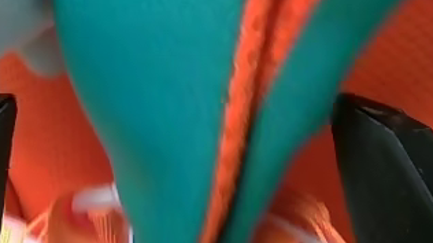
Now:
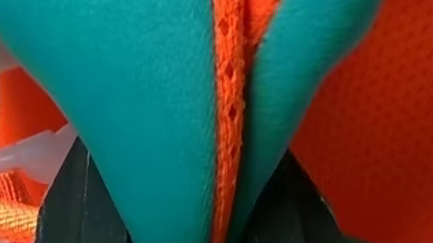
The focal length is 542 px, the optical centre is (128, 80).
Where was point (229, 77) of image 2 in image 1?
moved
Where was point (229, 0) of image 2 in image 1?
moved
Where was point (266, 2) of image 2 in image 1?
moved
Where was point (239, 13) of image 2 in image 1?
moved
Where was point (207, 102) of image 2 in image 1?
moved
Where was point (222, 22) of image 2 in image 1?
moved
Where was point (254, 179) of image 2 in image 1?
on the gripper
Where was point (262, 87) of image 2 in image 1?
moved
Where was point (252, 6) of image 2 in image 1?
moved
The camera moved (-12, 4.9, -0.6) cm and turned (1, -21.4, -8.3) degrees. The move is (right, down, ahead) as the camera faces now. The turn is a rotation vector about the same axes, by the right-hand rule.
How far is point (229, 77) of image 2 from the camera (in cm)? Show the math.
In image 1: it moved, so can't triangulate
Depth: about 7.7 cm
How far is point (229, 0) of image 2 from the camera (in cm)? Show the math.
In image 1: it moved, so can't triangulate
Depth: about 7.7 cm
